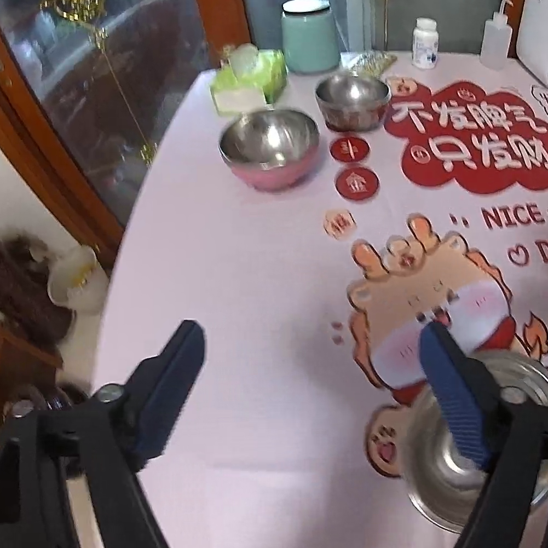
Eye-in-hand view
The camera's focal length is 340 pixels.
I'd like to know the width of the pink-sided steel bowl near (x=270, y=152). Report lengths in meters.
0.121 m or so.
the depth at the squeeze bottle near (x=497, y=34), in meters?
I'd estimate 0.528 m.
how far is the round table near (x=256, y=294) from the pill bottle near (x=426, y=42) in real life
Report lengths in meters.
They're about 0.554 m apart.
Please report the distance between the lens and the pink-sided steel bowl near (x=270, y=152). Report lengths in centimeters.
The pink-sided steel bowl near (x=270, y=152) sits about 42.5 cm away.
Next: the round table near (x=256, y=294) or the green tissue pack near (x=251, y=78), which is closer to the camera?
I'd say the round table.
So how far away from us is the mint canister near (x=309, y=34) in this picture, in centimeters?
The mint canister near (x=309, y=34) sits about 53.5 cm away.
